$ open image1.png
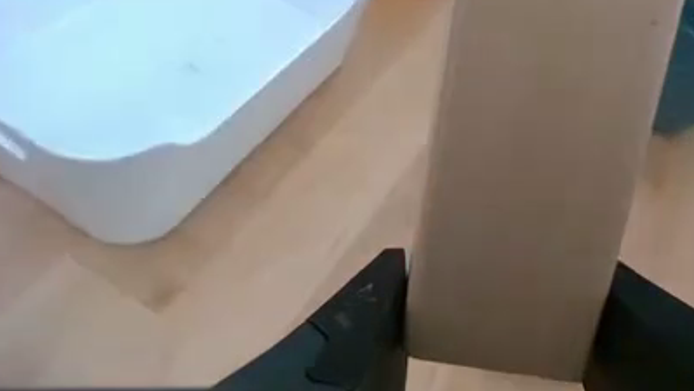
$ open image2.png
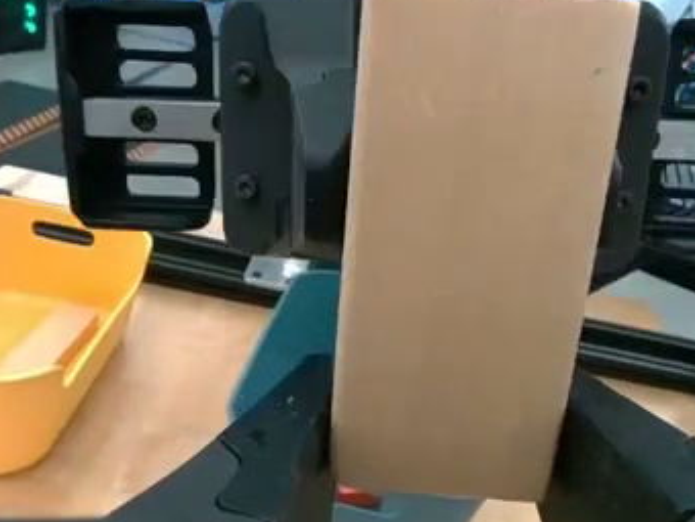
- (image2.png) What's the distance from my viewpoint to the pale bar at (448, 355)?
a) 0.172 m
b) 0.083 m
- b
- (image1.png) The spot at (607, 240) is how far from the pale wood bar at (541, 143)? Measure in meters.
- 0.018 m
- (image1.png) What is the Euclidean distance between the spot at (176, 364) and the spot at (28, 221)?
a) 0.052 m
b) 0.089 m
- b
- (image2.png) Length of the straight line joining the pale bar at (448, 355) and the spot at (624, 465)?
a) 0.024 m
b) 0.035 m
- a
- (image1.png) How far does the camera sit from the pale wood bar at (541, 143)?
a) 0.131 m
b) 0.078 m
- b
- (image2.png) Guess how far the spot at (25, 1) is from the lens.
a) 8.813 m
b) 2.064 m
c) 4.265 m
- c
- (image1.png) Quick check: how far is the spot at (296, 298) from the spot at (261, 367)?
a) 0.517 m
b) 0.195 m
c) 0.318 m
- b
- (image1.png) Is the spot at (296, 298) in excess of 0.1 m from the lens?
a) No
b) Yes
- b
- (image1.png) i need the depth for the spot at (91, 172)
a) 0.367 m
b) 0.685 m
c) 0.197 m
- c
